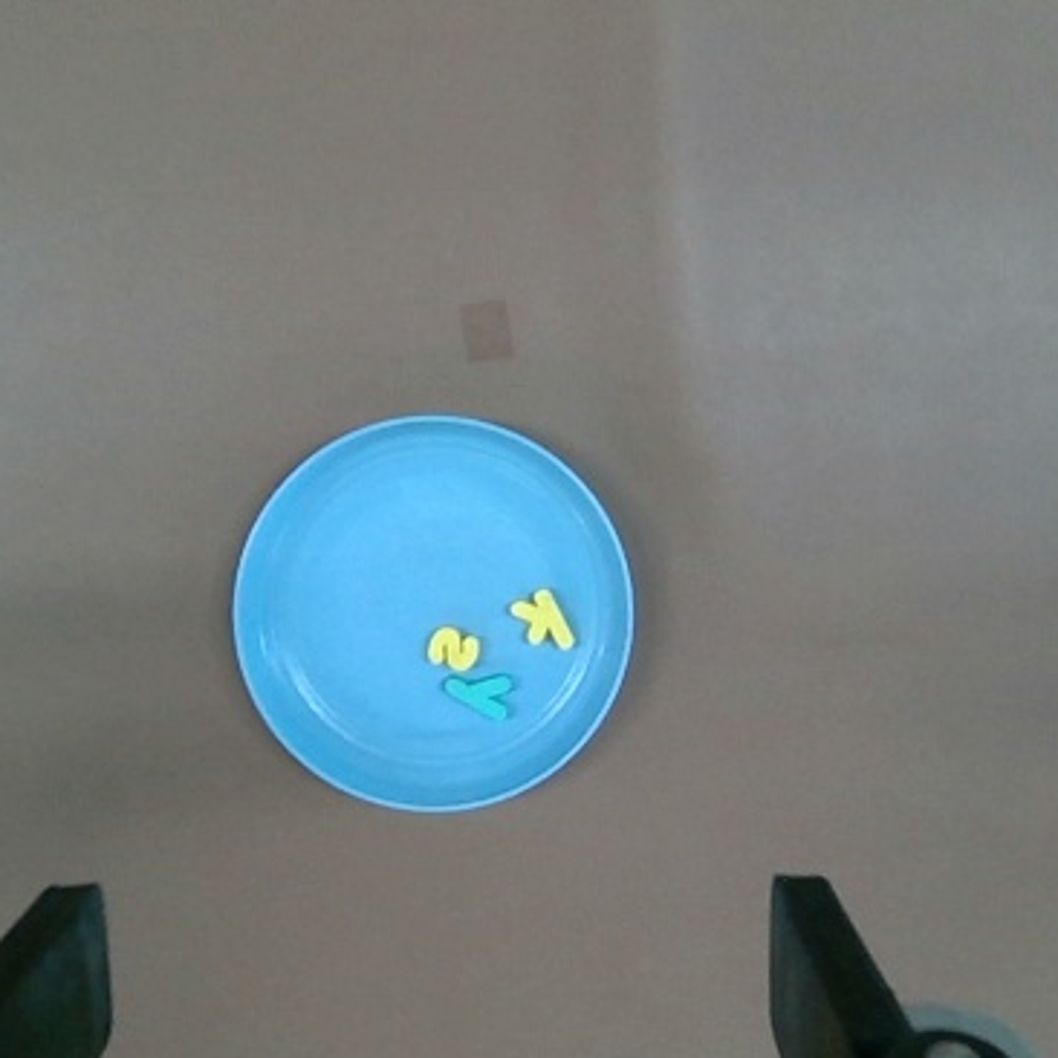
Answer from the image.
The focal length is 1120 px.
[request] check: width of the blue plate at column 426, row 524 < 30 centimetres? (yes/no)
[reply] yes
